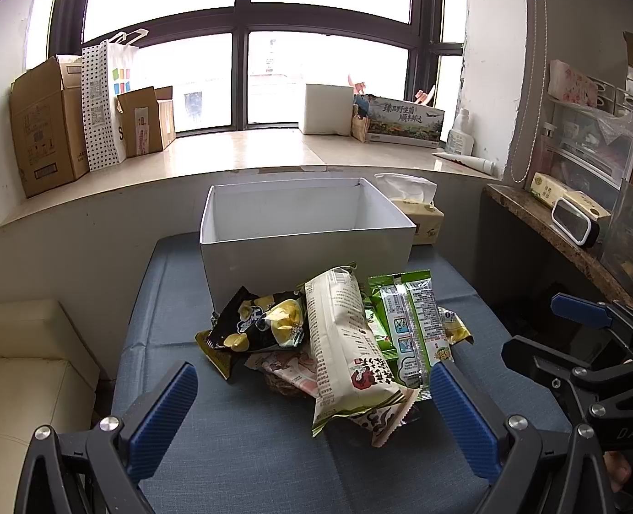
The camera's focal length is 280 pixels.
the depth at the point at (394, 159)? 67.6 cm.
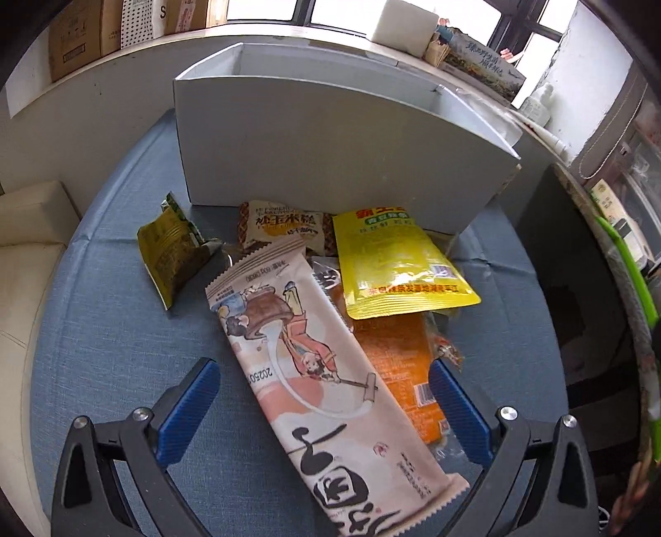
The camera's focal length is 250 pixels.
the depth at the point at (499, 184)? 18.8 cm.
